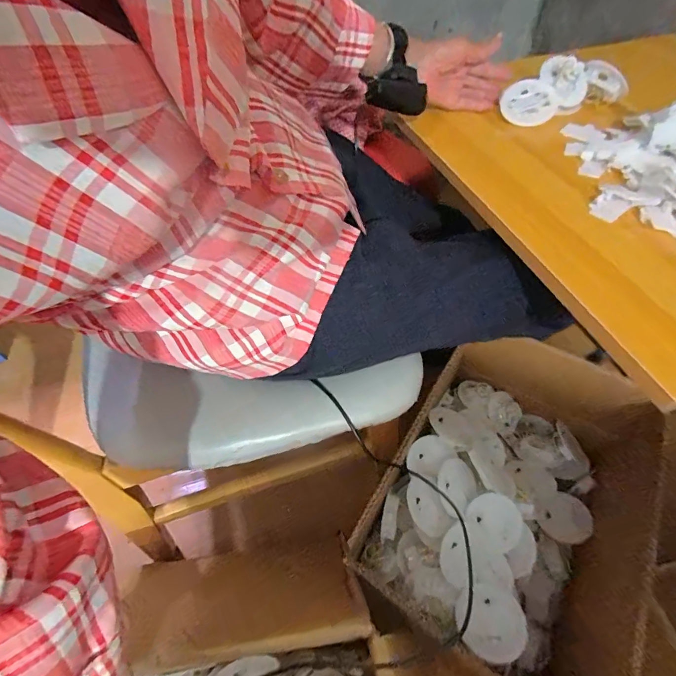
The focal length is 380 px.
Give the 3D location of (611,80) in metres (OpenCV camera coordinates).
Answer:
(0.348, -0.328, 0.487)

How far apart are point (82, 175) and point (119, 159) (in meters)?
0.016

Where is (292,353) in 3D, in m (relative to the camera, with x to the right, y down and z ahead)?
(-0.042, 0.014, 0.355)

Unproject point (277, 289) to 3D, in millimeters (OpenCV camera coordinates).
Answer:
(-50, -40, 315)

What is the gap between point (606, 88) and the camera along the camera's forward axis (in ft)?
1.643

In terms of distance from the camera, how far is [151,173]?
17.7cm

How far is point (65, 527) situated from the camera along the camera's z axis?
0.218 meters

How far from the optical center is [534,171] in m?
0.438

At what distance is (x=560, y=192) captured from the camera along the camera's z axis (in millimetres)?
404

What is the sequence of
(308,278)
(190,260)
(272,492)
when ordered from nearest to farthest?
(190,260) → (308,278) → (272,492)

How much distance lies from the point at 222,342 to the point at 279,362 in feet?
0.179

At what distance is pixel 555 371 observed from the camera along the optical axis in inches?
21.68

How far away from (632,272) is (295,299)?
28.7cm

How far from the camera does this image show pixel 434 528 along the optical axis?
43.2 centimetres

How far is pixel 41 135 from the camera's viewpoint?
131 mm

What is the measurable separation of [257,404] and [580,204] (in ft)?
1.268

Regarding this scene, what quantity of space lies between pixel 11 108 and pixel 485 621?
1.724 ft

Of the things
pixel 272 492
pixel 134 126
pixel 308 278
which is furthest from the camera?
pixel 272 492

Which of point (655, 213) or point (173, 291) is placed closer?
point (173, 291)

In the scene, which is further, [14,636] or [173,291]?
[173,291]

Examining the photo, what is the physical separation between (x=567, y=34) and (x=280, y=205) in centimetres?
101.0

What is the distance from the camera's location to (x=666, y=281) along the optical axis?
0.320 metres

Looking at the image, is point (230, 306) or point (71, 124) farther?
point (230, 306)
